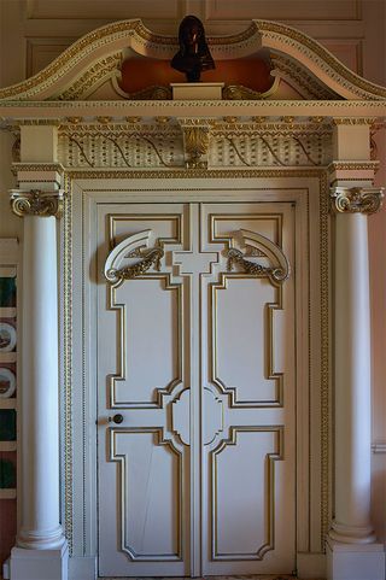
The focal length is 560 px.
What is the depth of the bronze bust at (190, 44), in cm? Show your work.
Endpoints: (182, 20), (200, 81)
Real span ≈ 29.9 cm
Span in pixels = √((200 − 182)² + (81 − 20)²) = 64 px
Depth = focal length × real span ÷ span in pixels = 560 × 29.9 ÷ 64 = 261.6 cm
